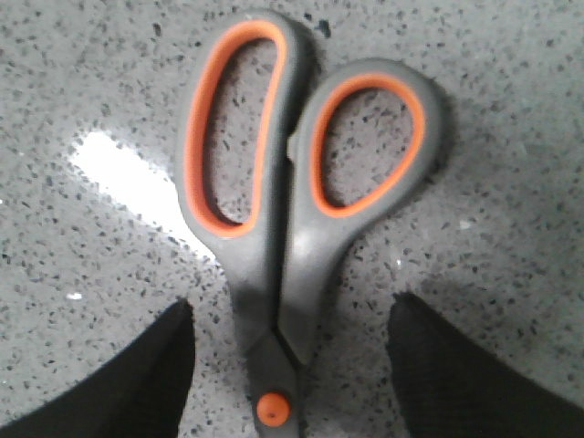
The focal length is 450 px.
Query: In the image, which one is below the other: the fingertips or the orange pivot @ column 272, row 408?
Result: the orange pivot @ column 272, row 408
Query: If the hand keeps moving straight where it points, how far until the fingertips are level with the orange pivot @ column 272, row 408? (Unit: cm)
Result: 1.0 cm
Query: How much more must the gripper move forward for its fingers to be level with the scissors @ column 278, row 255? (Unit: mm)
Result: 26 mm
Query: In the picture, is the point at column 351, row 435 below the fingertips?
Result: yes
